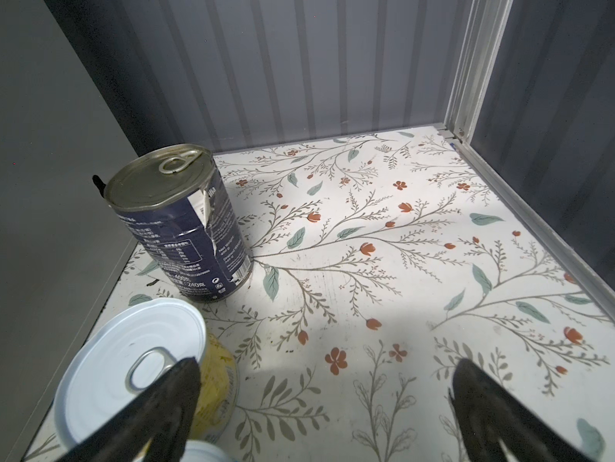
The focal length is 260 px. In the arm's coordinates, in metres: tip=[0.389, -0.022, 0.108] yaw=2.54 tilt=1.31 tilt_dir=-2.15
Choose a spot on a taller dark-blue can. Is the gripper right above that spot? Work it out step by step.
Taller dark-blue can: at (182, 223)
Going straight down, the gripper lands at: (333, 440)
Error right in the image ≈ -0.096 m
Error up in the image ≈ 0.096 m
Image right, in the arm's axes = (cos(yaw), sin(yaw)) = (cos(2.54), sin(2.54)) = (-0.824, 0.566)
Image up, in the arm's axes = (-sin(yaw), cos(yaw)) = (-0.566, -0.824)
Move = error right * image right + error up * image up = -0.096 * (-0.824, 0.566) + 0.096 * (-0.566, -0.824) = (0.025, -0.133) m
New position = tip + move = (0.389, -0.022) + (0.025, -0.133) = (0.414, -0.155) m
Length of the move = sqrt(0.025^2 + (-0.133)^2) = 0.135 m
Lined up (within 0.02 m)? 0.135 >= 0.02, so no
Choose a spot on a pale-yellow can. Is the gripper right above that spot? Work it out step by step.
Pale-yellow can: at (122, 372)
Going straight down, the gripper lands at: (333, 440)
Error right in the image ≈ -0.111 m
Error up in the image ≈ 0.019 m
Image right, in the arm's axes = (cos(yaw), sin(yaw)) = (cos(2.54), sin(2.54)) = (-0.824, 0.566)
Image up, in the arm's axes = (-sin(yaw), cos(yaw)) = (-0.566, -0.824)
Move = error right * image right + error up * image up = -0.111 * (-0.824, 0.566) + 0.019 * (-0.566, -0.824) = (0.081, -0.078) m
New position = tip + move = (0.389, -0.022) + (0.081, -0.078) = (0.470, -0.100) m
Length of the move = sqrt(0.081^2 + (-0.078)^2) = 0.112 m
Lined up (within 0.02 m)? 0.112 >= 0.02, so no
